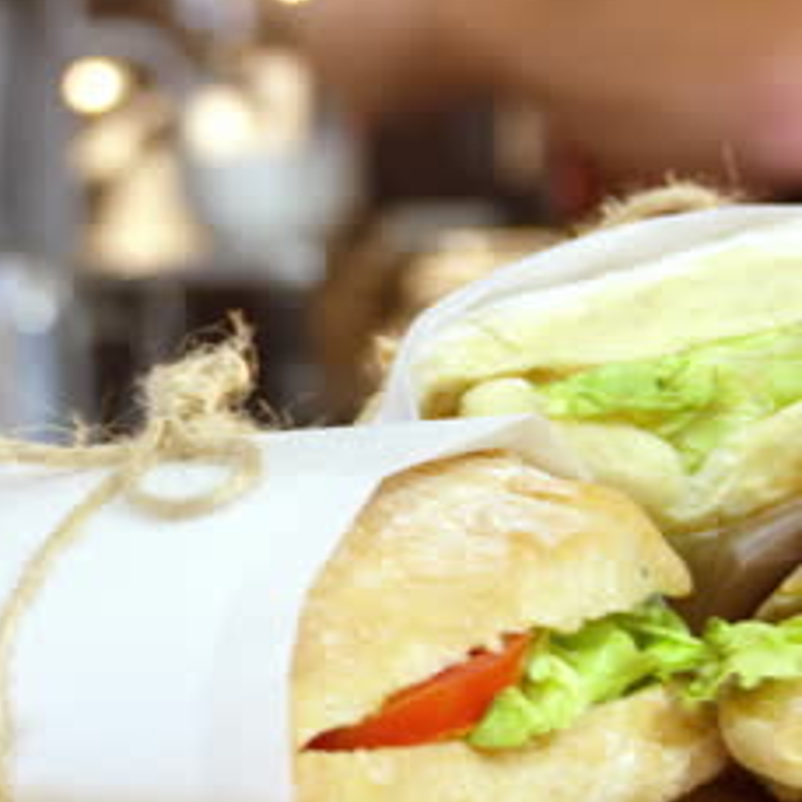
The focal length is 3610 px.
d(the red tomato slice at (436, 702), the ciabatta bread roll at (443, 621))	16 millimetres
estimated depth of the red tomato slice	707 millimetres
